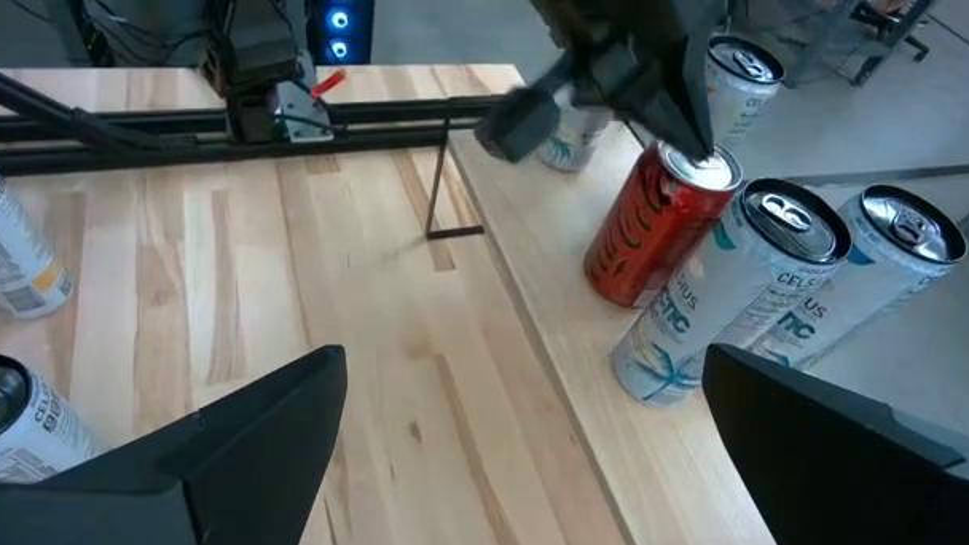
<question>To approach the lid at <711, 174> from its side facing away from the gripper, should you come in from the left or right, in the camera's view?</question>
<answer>right</answer>
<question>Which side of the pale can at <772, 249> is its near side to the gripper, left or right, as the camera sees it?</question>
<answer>left</answer>
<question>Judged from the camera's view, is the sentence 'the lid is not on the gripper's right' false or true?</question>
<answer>false</answer>
